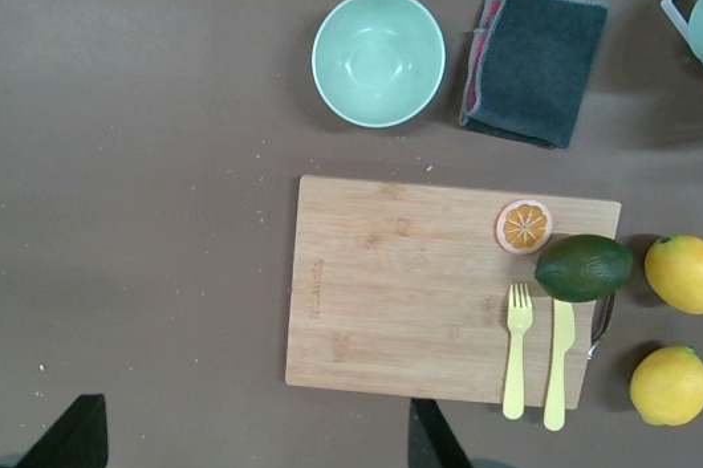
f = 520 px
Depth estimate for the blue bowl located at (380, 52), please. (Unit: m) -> 0.498
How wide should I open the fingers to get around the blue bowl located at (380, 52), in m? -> 0.120
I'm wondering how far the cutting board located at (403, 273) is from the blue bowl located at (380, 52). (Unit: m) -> 0.227
